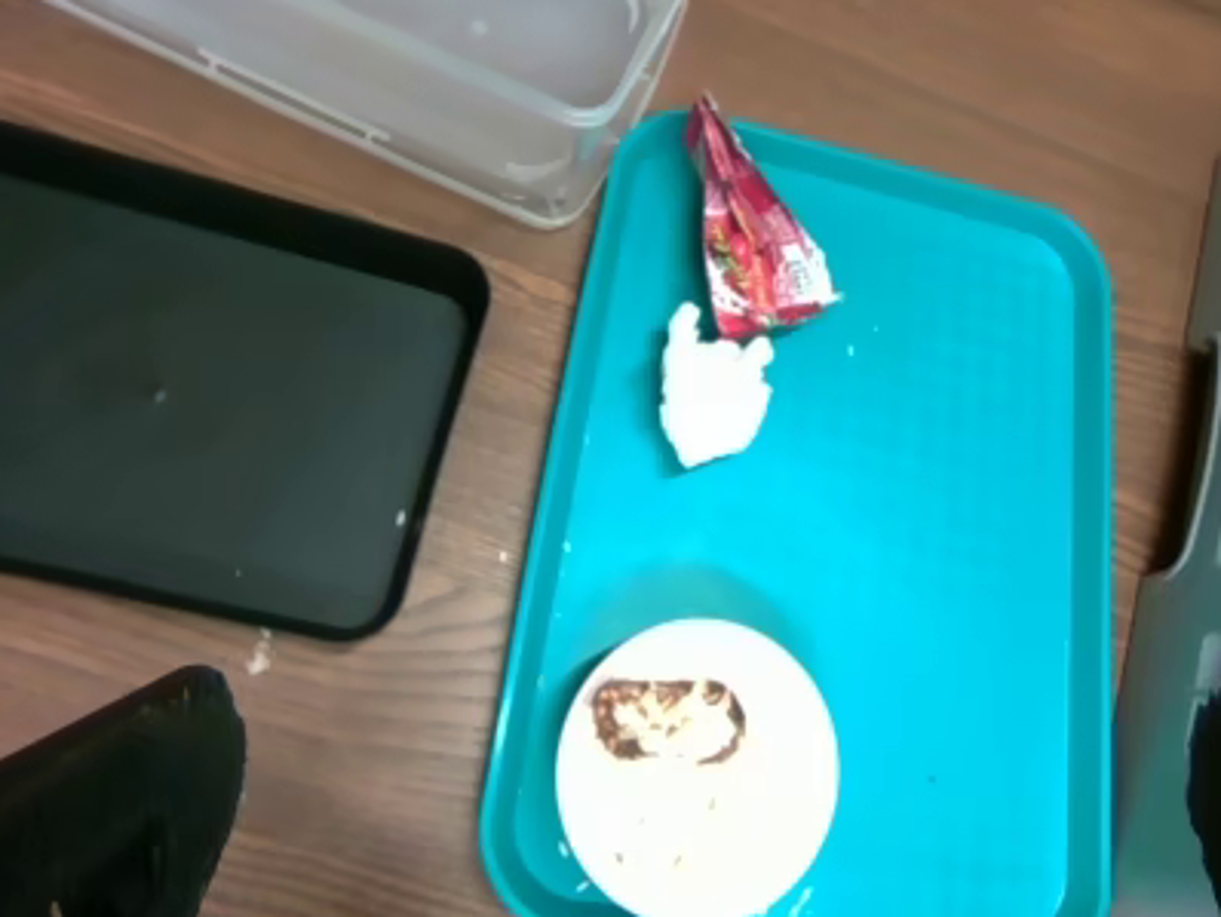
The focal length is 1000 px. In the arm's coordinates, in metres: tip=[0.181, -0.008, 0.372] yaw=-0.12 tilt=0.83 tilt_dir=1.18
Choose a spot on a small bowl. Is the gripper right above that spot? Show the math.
Small bowl: pixel (694, 832)
Going straight down, the gripper lands at: (474, 716)
Gap right in the picture ~ 0.096 m
Gap up in the picture ~ -0.048 m
Picture right, in the arm's axes = (cos(yaw), sin(yaw)) = (cos(-0.12), sin(-0.12)) = (0.993, -0.120)
Picture up, in the arm's axes = (-sin(yaw), cos(yaw)) = (0.120, 0.993)
Move = gap right * picture right + gap up * picture up = 0.096 * (0.993, -0.120) + (-0.048) * (0.120, 0.993) = (0.090, -0.059) m
Goal = tip + move = (0.181, -0.008) + (0.090, -0.059) = (0.271, -0.067) m
Distance to move = sqrt(0.090**2 + (-0.059)**2) = 0.108 m
Lined up (within 0.02 m)? 0.108 >= 0.02, so no
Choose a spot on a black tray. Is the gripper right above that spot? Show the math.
Black tray: pixel (99, 366)
Going straight down, the gripper lands at: (474, 716)
Gap right in the picture ~ -0.177 m
Gap up in the picture ~ 0.147 m
Picture right, in the arm's axes = (cos(yaw), sin(yaw)) = (cos(-0.12), sin(-0.12)) = (0.993, -0.120)
Picture up, in the arm's axes = (-sin(yaw), cos(yaw)) = (0.120, 0.993)
Move = gap right * picture right + gap up * picture up = -0.177 * (0.993, -0.120) + 0.147 * (0.120, 0.993) = (-0.158, 0.167) m
Goal = tip + move = (0.181, -0.008) + (-0.158, 0.167) = (0.023, 0.159) m
Distance to move = sqrt((-0.158)**2 + 0.167**2) = 0.230 m
Lined up (within 0.02 m)? 0.230 >= 0.02, so no
